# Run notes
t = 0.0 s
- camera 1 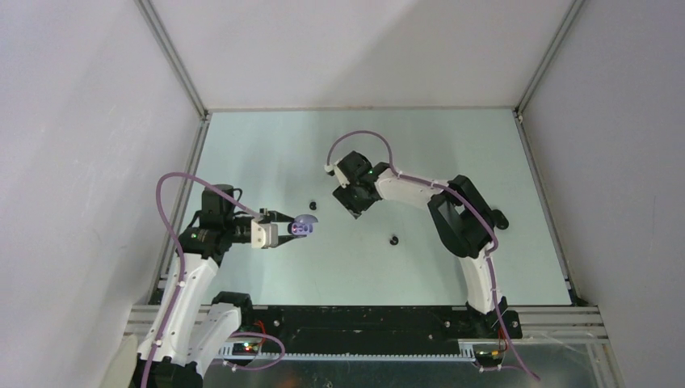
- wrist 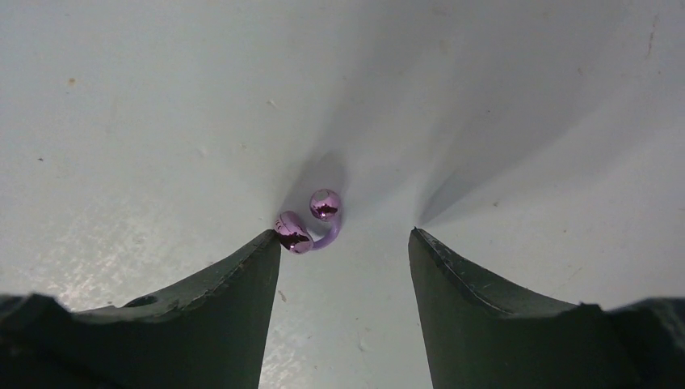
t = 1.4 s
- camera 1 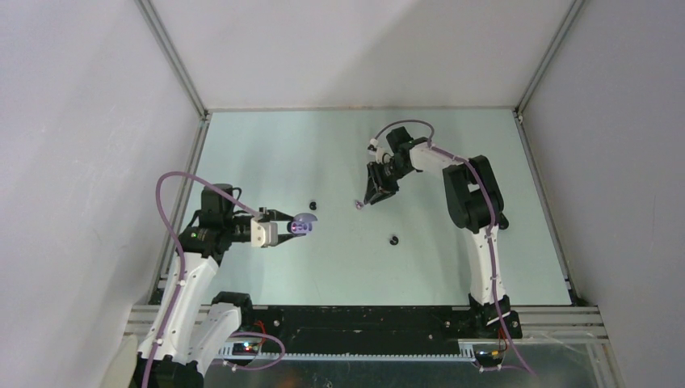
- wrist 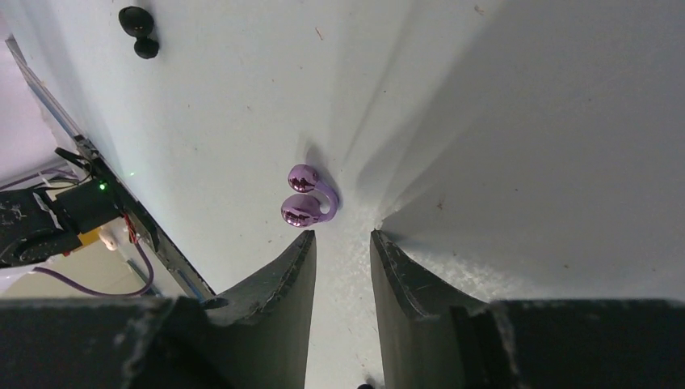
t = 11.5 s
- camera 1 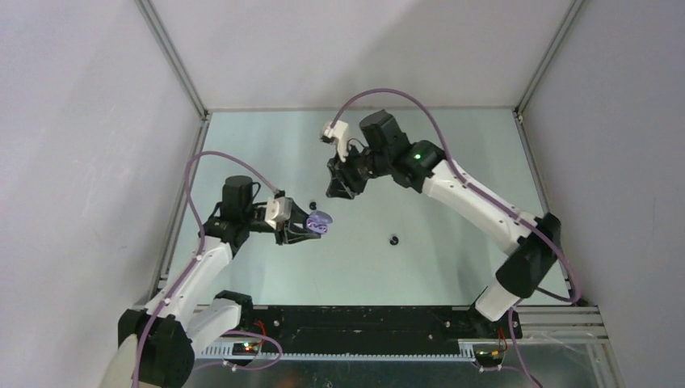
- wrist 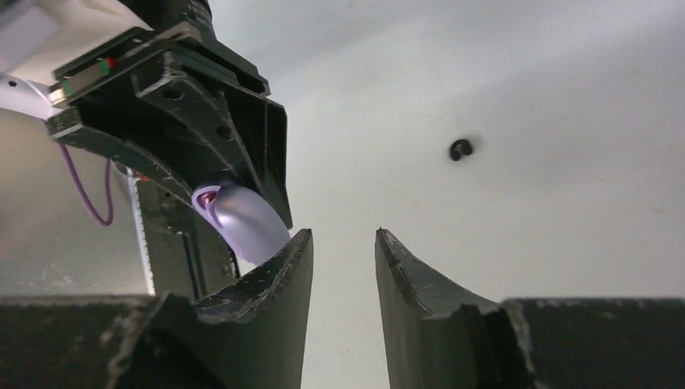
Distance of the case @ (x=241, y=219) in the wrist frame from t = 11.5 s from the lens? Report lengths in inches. Its depth is about 7.3 inches.
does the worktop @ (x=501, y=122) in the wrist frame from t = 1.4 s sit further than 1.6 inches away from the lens Yes.
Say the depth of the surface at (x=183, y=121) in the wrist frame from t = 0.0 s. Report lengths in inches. Close to 5.0 inches.
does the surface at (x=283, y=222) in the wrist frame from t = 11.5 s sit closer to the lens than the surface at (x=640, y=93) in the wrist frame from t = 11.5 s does Yes.
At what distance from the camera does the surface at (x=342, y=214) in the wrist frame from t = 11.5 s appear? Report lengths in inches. It's 16.2 inches away.
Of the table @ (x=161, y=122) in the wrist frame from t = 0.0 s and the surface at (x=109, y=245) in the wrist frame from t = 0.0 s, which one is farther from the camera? Looks like the surface at (x=109, y=245) in the wrist frame from t = 0.0 s.
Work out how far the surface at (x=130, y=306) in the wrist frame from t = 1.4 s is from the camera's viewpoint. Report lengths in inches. Somewhere near 1.3 inches.
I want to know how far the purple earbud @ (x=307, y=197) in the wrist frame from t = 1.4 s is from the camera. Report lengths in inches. 6.3 inches or so.
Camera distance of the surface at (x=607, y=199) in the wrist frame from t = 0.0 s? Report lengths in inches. About 6.2 inches from the camera.
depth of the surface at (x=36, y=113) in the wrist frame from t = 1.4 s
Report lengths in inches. Somewhere near 25.4 inches.
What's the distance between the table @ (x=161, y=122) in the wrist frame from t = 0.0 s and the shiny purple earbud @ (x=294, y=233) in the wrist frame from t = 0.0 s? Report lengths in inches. Roughly 2.6 inches.
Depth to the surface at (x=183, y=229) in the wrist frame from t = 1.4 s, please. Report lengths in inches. Approximately 14.5 inches.
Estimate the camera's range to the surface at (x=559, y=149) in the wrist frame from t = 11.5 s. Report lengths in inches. It's roughly 14.5 inches from the lens.
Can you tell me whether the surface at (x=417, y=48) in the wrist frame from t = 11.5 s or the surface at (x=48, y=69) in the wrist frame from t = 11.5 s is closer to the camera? The closer one is the surface at (x=48, y=69) in the wrist frame from t = 11.5 s.
